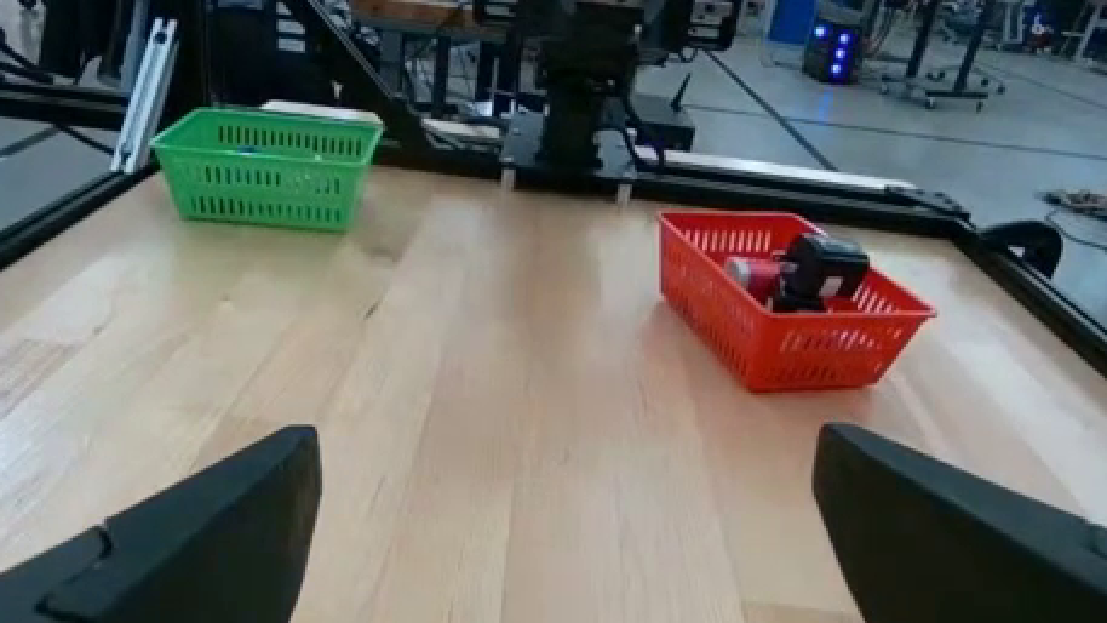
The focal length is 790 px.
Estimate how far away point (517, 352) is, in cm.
46.0
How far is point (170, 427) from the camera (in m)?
0.363
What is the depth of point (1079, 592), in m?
0.064
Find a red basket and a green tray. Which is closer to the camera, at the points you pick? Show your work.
Red basket: at (793, 294), depth ≈ 47.7 cm
Green tray: at (270, 166), depth ≈ 55.6 cm
Comparison: 47.7 < 55.6
Closer to the camera: red basket
